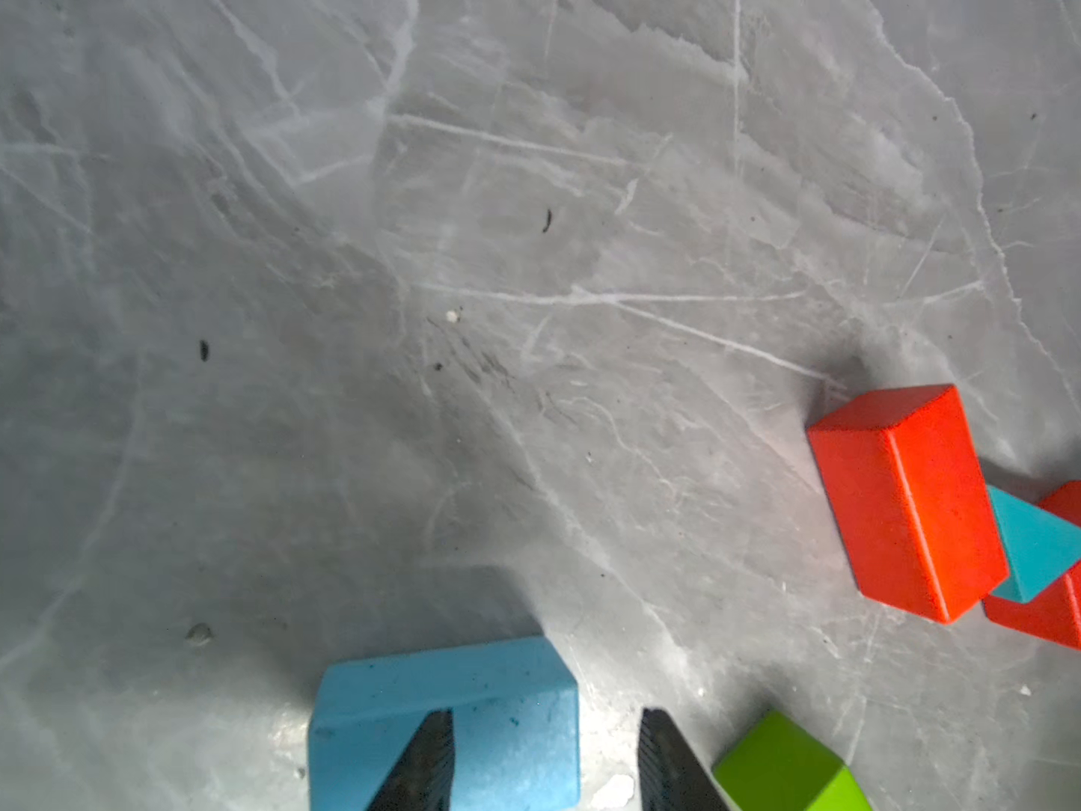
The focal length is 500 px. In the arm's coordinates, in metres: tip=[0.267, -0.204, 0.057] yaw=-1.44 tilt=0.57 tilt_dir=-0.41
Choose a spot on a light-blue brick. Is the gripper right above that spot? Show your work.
Light-blue brick: pixel (506, 687)
Spot straight below the gripper: (539, 691)
Gap right in the image ≈ -0.007 m
Gap up in the image ≈ 0.001 m
Image right, in the arm's axes = (cos(yaw), sin(yaw)) = (cos(-1.44), sin(-1.44)) = (0.130, -0.991)
Image up, in the arm's axes = (-sin(yaw), cos(yaw)) = (0.991, 0.130)
Move = gap right * image right + gap up * image up = -0.007 * (0.130, -0.991) + 0.001 * (0.991, 0.130) = (0.000, 0.007) m
New position = tip + move = (0.267, -0.204) + (0.000, 0.007) = (0.267, -0.197) m
Distance to move = sqrt(0.000^2 + 0.007^2) = 0.007 m
Lined up (within 0.02 m)? 0.007 < 0.02, so yes
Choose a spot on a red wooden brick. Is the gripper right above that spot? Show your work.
Red wooden brick: pixel (895, 453)
Spot straight below the gripper: (539, 691)
Gap right in the image ≈ 0.101 m
Gap up in the image ≈ 0.050 m
Image right, in the arm's axes = (cos(yaw), sin(yaw)) = (cos(-1.44), sin(-1.44)) = (0.130, -0.991)
Image up, in the arm's axes = (-sin(yaw), cos(yaw)) = (0.991, 0.130)
Move = gap right * image right + gap up * image up = 0.101 * (0.130, -0.991) + 0.050 * (0.991, 0.130) = (0.063, -0.094) m
New position = tip + move = (0.267, -0.204) + (0.063, -0.094) = (0.330, -0.298) m
Distance to move = sqrt(0.063^2 + (-0.094)^2) = 0.113 m
Lined up (within 0.02 m)? 0.113 >= 0.02, so no
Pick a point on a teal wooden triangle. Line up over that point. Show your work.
Teal wooden triangle: pixel (1044, 544)
Spot straight below the gripper: (539, 691)
Gap right in the image ≈ 0.161 m
Gap up in the image ≈ 0.023 m
Image right, in the arm's axes = (cos(yaw), sin(yaw)) = (cos(-1.44), sin(-1.44)) = (0.130, -0.991)
Image up, in the arm's axes = (-sin(yaw), cos(yaw)) = (0.991, 0.130)
Move = gap right * image right + gap up * image up = 0.161 * (0.130, -0.991) + 0.023 * (0.991, 0.130) = (0.044, -0.157) m
New position = tip + move = (0.267, -0.204) + (0.044, -0.157) = (0.311, -0.361) m
Distance to move = sqrt(0.044^2 + (-0.157)^2) = 0.163 m
Already lined up (within 0.02 m)? 0.163 >= 0.02, so no
